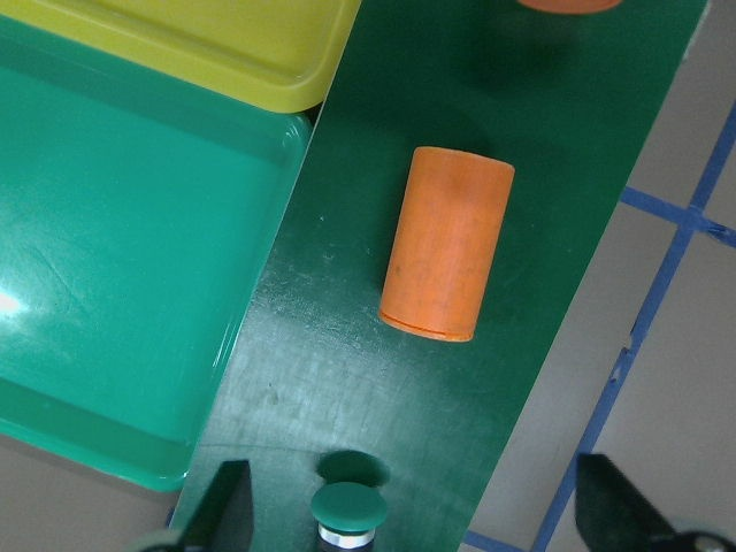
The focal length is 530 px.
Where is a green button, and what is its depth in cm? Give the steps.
Position in the image: (346, 506)
Endpoints: (312, 507), (386, 507)
Span in pixels = 386 − 312 = 74 px
Real span ≈ 3.8 cm
Distance from the camera = focal length × real span / span in pixels = 530 × 3.8 / 74 = 27.2 cm
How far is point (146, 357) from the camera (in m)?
0.348
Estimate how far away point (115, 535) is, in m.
0.370
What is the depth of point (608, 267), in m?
0.334
